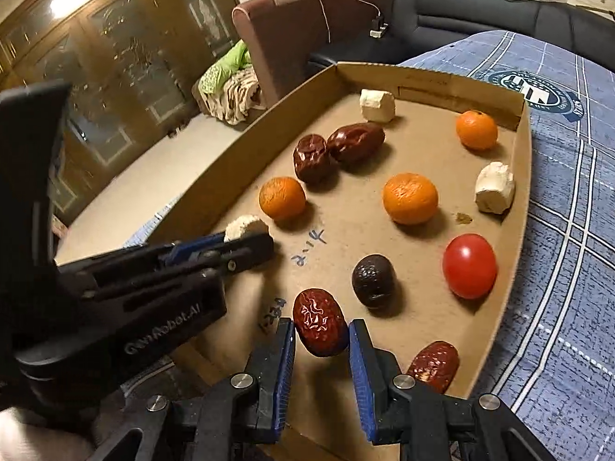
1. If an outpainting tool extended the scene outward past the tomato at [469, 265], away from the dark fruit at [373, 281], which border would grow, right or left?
right
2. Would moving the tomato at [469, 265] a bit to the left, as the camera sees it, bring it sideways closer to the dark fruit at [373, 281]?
yes
